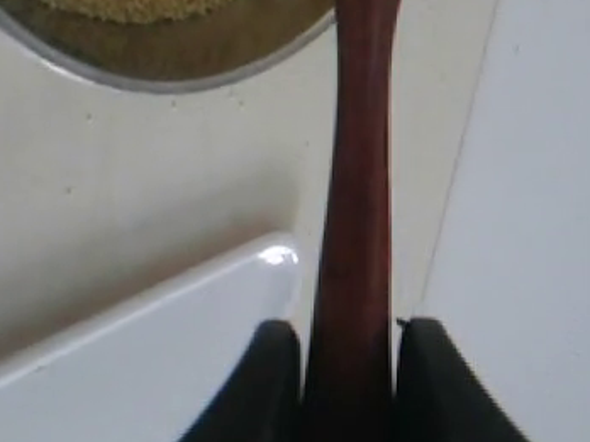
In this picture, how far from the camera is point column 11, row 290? Around 26.5 centimeters
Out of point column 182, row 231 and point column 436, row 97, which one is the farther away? Point column 436, row 97
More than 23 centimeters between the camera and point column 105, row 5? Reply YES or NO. NO
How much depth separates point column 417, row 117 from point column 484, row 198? Around 6.1 centimeters
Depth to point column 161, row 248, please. Around 30.8 centimeters
